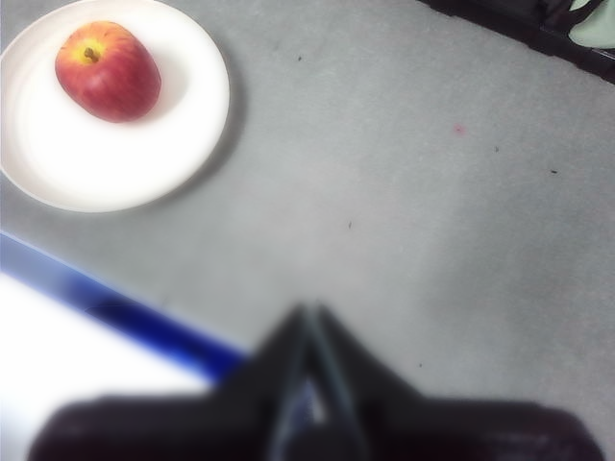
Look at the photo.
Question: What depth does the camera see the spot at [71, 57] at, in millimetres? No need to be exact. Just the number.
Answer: 318

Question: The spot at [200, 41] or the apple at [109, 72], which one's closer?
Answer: apple at [109, 72]

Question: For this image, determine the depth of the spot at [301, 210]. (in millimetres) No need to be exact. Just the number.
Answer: 370

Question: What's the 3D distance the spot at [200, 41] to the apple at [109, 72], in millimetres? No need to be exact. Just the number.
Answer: 105

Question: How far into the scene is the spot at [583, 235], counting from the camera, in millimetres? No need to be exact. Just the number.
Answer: 374

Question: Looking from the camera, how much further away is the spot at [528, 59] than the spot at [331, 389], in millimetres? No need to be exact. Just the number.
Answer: 320

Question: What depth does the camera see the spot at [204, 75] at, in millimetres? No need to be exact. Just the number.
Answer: 393

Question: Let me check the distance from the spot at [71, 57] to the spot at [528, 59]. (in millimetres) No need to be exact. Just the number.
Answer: 393

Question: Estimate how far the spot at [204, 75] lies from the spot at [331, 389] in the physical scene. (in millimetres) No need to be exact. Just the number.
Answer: 363

